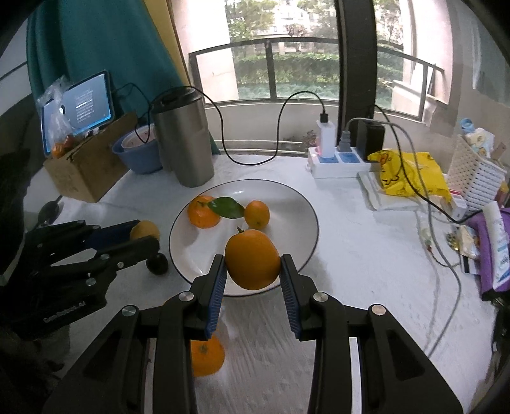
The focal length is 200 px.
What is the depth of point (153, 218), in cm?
29.3
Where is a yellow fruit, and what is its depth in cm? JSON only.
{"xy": [255, 211], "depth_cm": 23.1}
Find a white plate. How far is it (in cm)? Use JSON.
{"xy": [293, 227], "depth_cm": 23.7}
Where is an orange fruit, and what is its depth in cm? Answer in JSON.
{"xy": [252, 258], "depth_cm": 10.4}
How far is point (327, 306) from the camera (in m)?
0.070
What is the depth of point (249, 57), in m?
1.401
